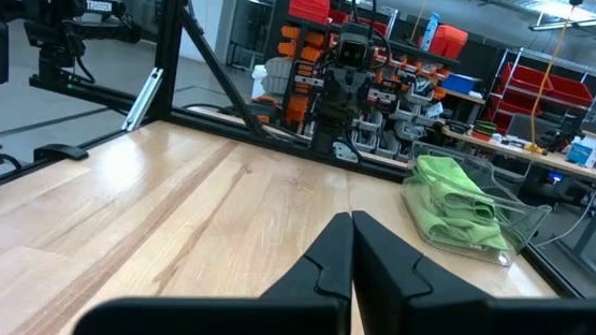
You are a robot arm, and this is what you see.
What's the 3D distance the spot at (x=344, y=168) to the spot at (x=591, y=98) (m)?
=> 4.82
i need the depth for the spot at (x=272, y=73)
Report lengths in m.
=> 2.87
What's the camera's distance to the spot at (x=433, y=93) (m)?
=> 2.28
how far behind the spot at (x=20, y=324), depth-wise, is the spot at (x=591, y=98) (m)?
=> 3.75
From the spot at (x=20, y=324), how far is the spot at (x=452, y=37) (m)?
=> 2.52
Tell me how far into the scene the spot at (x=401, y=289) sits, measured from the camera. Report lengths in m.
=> 0.06
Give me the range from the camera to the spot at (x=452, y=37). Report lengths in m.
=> 2.24
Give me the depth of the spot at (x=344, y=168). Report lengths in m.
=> 0.77
